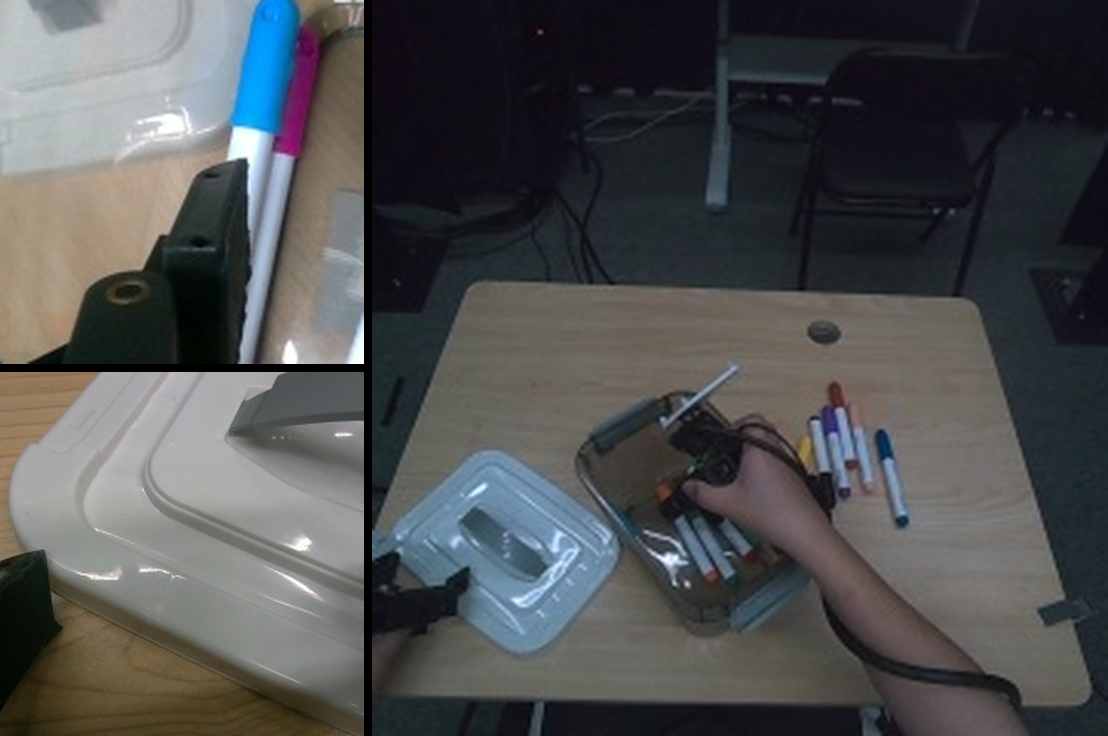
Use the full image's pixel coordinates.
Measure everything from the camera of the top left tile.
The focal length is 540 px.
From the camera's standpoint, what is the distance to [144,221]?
0.230 meters

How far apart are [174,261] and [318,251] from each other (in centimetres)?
12.9

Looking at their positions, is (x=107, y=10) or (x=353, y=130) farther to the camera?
(x=107, y=10)

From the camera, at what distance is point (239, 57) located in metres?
0.210

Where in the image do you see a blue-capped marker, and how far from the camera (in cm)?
(266, 60), 17.4 cm

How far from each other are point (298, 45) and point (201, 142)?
0.180 ft

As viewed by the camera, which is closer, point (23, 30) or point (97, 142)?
point (97, 142)

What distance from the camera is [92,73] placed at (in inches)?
9.48

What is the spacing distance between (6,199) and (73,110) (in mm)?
55

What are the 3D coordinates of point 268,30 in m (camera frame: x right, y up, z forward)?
(0.028, 0.050, 0.174)

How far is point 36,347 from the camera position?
0.813 ft

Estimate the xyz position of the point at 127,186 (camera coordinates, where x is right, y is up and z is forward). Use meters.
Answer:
(-0.022, -0.002, 0.235)

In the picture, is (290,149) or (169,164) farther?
(169,164)

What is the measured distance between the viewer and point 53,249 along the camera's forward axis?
24.9 centimetres

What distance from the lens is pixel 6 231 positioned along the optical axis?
0.262 meters

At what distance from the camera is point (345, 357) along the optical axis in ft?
0.604

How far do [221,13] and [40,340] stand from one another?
15.9 cm

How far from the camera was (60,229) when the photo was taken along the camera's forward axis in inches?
9.79
